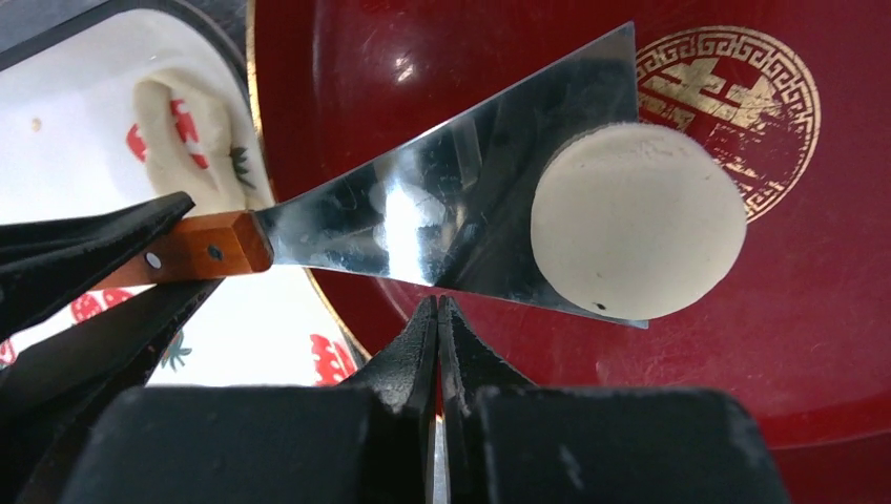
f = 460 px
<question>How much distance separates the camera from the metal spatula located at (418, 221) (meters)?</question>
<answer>It's roughly 0.142 m from the lens.</answer>
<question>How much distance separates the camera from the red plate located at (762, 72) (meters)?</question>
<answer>It's roughly 0.135 m from the lens.</answer>
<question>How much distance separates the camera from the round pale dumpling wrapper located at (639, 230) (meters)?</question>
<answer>It's roughly 0.112 m from the lens.</answer>
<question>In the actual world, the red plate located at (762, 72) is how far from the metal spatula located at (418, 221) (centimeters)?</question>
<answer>Somewhere around 11.3 cm.</answer>
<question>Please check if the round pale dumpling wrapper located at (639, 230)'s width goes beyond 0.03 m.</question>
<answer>Yep</answer>
